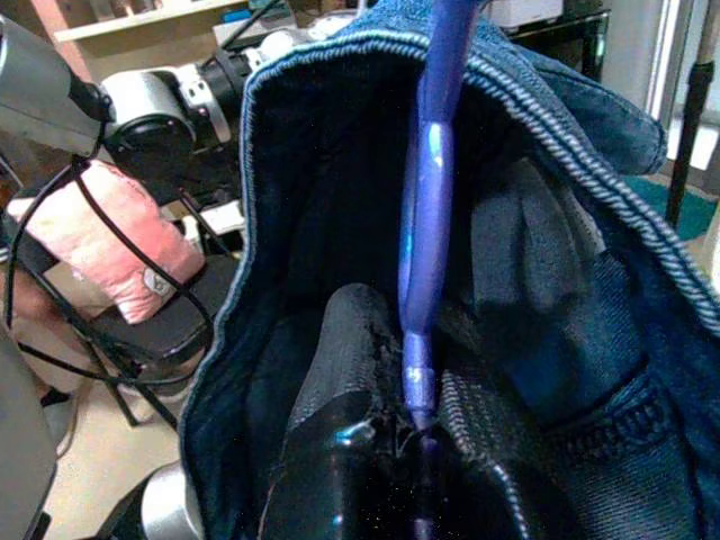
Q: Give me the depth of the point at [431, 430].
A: 6.2cm
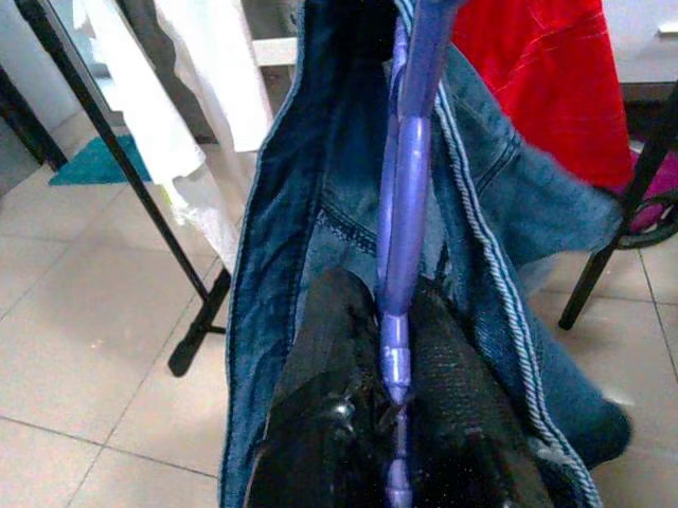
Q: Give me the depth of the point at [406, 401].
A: 6.4cm
